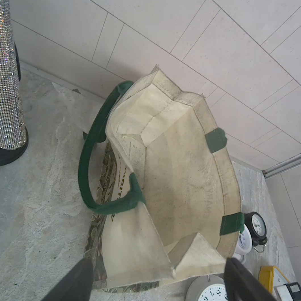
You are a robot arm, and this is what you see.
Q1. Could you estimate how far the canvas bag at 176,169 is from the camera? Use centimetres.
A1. about 42.5cm

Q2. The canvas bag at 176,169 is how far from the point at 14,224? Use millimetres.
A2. about 306mm

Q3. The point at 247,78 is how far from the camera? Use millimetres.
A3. about 505mm

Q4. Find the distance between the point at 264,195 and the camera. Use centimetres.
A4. about 77.6cm

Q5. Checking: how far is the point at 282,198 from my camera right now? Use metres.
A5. about 0.780m

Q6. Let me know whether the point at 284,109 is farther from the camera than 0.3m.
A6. yes

